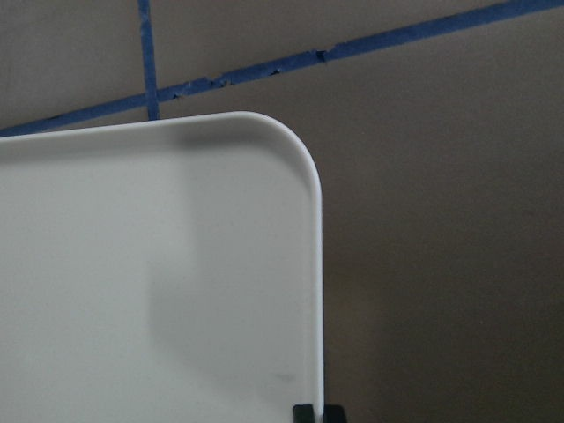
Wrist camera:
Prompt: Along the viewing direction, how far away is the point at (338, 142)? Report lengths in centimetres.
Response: 25.4

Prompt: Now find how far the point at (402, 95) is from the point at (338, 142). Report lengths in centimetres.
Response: 4.6

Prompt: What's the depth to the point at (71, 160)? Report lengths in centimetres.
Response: 22.3

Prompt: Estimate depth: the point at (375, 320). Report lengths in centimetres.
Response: 24.3

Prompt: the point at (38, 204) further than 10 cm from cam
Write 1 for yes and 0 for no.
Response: 1

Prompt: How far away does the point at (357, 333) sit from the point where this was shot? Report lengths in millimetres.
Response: 246

